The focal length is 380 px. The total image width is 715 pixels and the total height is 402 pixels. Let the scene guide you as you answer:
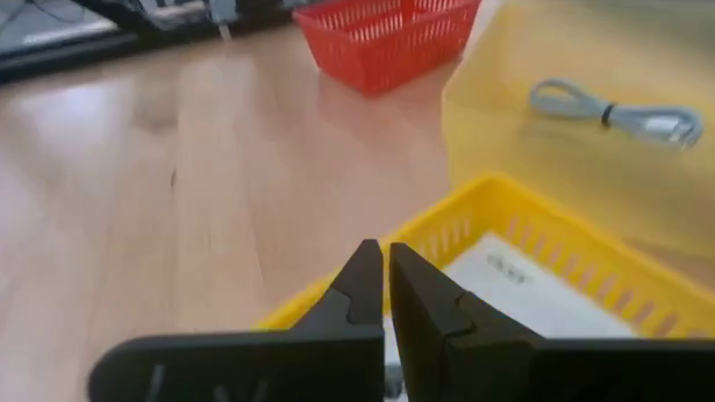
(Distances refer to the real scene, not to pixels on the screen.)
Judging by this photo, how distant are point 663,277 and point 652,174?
0.10 metres

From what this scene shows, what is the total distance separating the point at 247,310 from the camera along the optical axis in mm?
200

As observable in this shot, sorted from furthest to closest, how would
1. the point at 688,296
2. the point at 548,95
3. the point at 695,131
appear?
the point at 548,95, the point at 695,131, the point at 688,296

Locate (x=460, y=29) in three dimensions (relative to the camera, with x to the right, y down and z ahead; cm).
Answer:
(9.9, -16.3, 36.1)

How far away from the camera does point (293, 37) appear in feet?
1.56

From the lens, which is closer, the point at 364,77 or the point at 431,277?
the point at 431,277

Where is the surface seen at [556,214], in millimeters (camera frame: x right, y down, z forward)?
(82, 6, 156)

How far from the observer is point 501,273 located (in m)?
0.16

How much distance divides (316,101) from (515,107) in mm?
173

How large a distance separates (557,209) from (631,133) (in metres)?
0.15

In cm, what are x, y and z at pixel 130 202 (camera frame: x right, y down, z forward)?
(-16.3, 0.1, 27.4)

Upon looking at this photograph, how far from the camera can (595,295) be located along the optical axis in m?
0.15

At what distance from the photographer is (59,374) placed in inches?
7.24

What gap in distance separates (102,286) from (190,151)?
5.14 inches

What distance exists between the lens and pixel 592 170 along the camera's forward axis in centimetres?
18.8

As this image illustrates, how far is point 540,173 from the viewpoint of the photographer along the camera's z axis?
205mm

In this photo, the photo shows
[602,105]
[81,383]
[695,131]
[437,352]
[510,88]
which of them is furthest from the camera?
[510,88]

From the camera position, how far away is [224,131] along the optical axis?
331 mm

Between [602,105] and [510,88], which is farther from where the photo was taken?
[510,88]

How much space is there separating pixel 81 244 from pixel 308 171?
15.6cm

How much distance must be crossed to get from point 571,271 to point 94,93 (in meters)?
0.48

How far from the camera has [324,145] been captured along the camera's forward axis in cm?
30.1

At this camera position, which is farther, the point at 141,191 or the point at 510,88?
the point at 510,88
